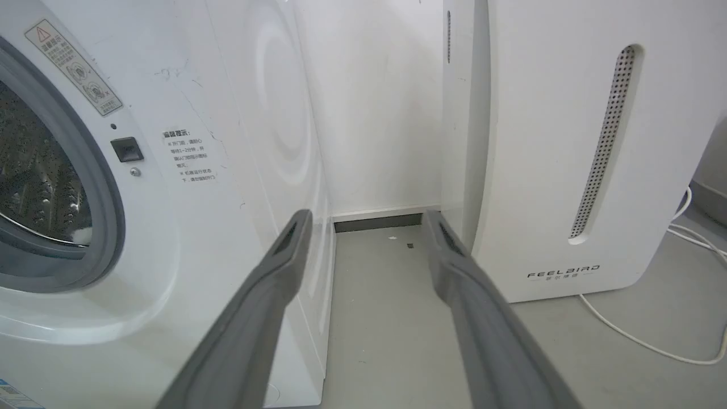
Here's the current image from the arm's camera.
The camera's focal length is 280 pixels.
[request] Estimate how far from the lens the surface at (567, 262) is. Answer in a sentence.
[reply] The depth is 53.1 cm.
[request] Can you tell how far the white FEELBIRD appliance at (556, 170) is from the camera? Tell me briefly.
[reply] Maybe 41.8 cm.
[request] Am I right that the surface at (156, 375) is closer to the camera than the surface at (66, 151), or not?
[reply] No.
